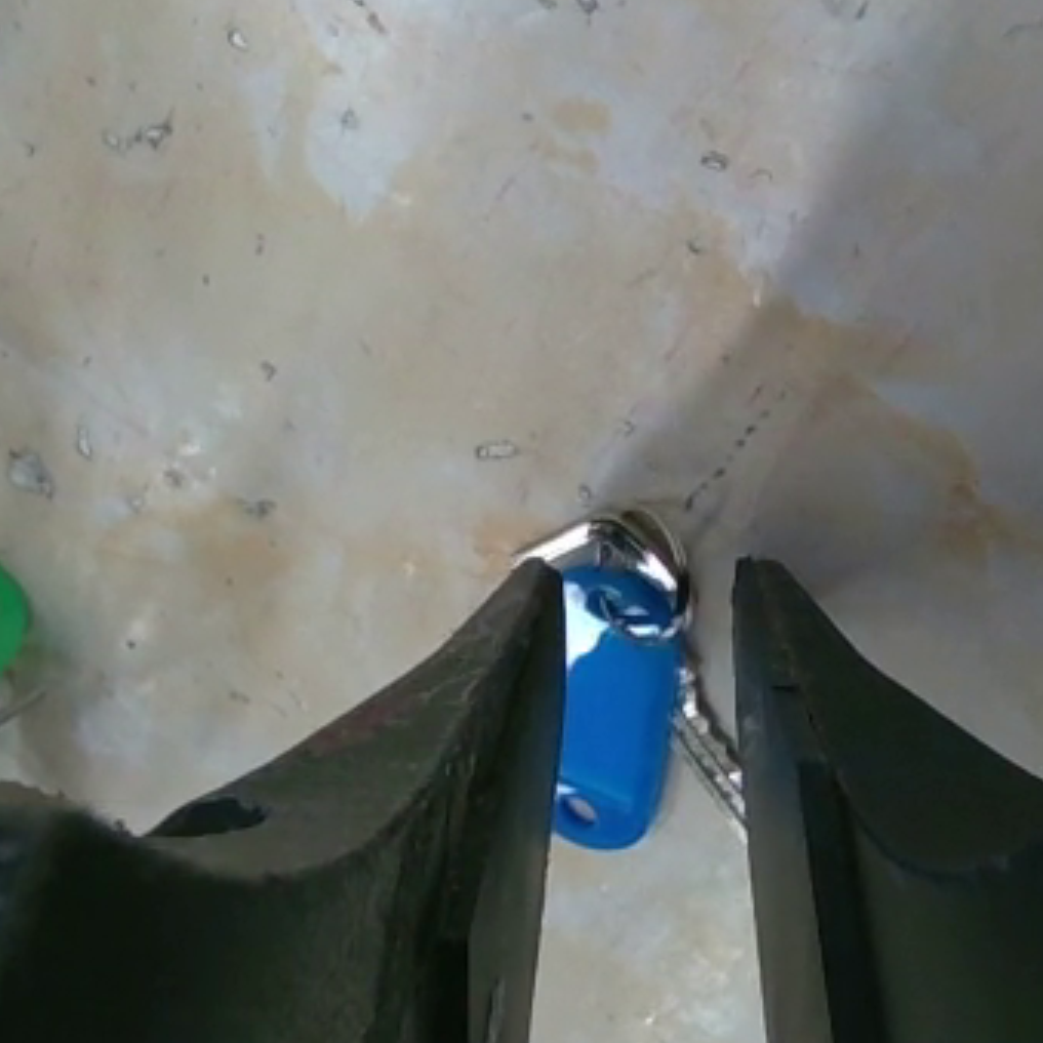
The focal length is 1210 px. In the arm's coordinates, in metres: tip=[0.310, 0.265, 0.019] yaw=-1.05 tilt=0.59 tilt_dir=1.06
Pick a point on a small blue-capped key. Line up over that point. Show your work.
Small blue-capped key: pixel (619, 561)
Spot straight below the gripper: (665, 566)
Error right in the image ≈ -0.006 m
Error up in the image ≈ -0.001 m
Image right, in the arm's axes = (cos(yaw), sin(yaw)) = (cos(-1.05), sin(-1.05)) = (0.498, -0.867)
Image up, in the arm's axes = (-sin(yaw), cos(yaw)) = (0.867, 0.498)
Move = error right × image right + error up × image up = -0.006 × (0.498, -0.867) + (-0.001) × (0.867, 0.498) = (-0.004, 0.005) m
Target = tip + move = (0.310, 0.265) + (-0.004, 0.005) = (0.306, 0.270) m
Distance to move = √((-0.004)² + 0.005²) = 0.006 m
Lined up before the move (within 0.02 m)? 0.006 < 0.02, so yes
